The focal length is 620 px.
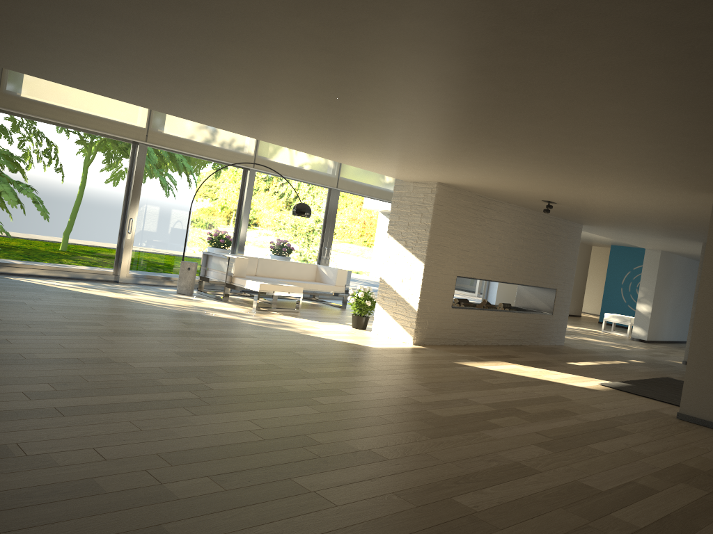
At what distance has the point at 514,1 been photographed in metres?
2.13

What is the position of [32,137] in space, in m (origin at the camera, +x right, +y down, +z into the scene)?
(-4.27, -1.61, 8.14)

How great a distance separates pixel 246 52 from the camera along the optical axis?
322cm

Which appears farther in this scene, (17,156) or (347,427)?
(17,156)

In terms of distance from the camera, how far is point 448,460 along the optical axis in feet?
10.6

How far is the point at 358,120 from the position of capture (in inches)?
177

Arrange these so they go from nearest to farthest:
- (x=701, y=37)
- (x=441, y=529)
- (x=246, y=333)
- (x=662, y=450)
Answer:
(x=701, y=37) → (x=441, y=529) → (x=662, y=450) → (x=246, y=333)

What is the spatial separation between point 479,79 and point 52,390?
2.82 m

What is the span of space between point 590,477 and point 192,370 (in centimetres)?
266

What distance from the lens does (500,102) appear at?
135 inches

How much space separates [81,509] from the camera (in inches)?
83.3

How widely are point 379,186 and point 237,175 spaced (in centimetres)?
320

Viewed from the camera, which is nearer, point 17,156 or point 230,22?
point 230,22

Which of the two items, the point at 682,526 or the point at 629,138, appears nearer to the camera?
the point at 682,526

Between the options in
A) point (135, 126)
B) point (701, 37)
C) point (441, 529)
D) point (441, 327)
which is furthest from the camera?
point (135, 126)

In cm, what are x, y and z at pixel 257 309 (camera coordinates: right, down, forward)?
(-133, 68, 835)

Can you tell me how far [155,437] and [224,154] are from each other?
744 cm

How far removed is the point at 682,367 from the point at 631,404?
4.38 meters

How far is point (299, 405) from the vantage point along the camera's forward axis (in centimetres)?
387

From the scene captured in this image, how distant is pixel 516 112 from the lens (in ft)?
11.8

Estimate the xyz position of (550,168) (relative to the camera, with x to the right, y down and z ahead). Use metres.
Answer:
(1.65, -0.77, 5.26)

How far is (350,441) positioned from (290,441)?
0.35 m

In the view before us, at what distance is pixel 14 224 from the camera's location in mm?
8108
